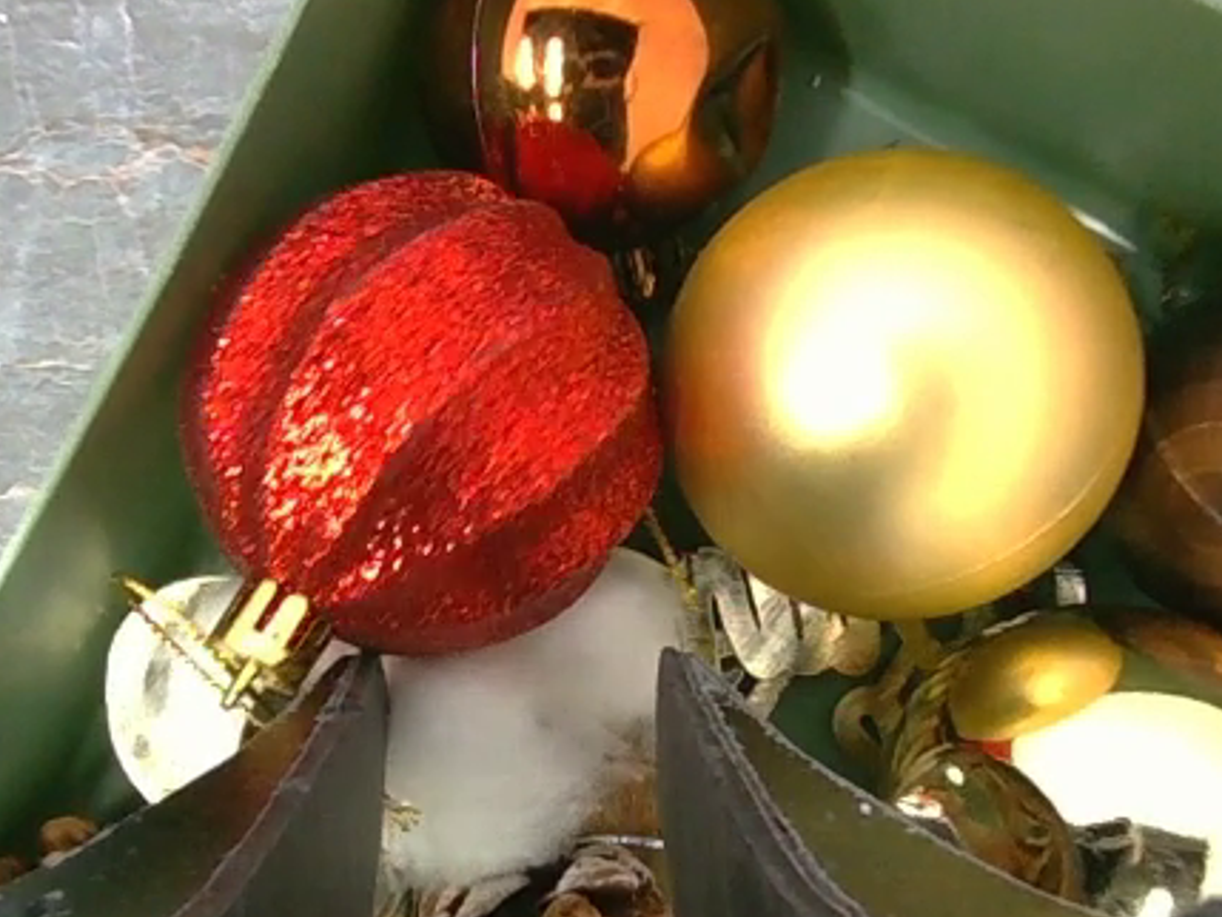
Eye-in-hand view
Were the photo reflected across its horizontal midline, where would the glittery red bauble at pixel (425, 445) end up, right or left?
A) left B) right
A
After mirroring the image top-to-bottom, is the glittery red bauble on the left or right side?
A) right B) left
B
